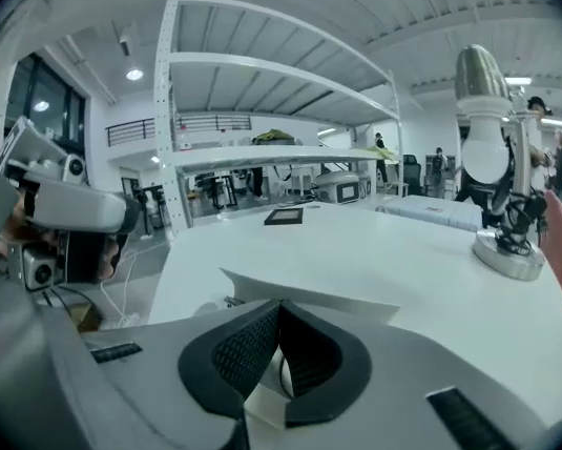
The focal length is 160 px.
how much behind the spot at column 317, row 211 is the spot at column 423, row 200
44.4 centimetres
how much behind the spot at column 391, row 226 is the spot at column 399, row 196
107.7 centimetres
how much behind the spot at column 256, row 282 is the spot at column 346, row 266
9.0 centimetres
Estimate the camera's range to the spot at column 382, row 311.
8.8 centimetres
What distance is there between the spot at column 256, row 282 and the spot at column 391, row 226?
36.9 centimetres
